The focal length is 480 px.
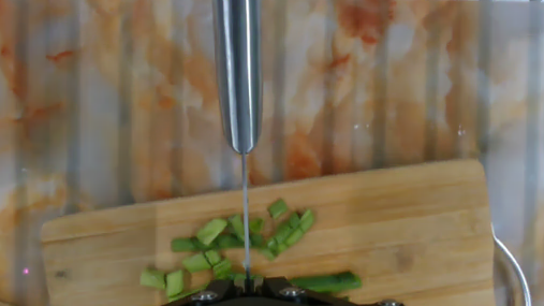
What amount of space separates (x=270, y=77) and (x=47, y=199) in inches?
7.89

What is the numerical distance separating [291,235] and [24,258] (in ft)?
0.694

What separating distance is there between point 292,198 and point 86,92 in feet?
0.594

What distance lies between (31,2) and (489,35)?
0.360 m

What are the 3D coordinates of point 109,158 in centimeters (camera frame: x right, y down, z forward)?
(-12.8, 0.4, 37.9)

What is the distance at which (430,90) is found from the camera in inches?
15.31

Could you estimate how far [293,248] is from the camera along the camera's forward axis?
36.9cm

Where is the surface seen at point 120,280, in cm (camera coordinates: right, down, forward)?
(-11.5, 9.7, 36.3)

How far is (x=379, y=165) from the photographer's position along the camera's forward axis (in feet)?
1.272

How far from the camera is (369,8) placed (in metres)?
0.386

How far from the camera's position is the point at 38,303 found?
377 mm

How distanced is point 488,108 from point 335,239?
0.160 metres

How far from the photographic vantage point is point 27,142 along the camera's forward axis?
0.376 meters

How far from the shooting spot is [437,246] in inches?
14.70

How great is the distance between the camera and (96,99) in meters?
0.378

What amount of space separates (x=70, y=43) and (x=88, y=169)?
0.099m

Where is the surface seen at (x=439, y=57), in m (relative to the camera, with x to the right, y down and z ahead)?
(0.131, -0.075, 0.389)

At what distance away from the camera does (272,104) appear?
1.258 ft
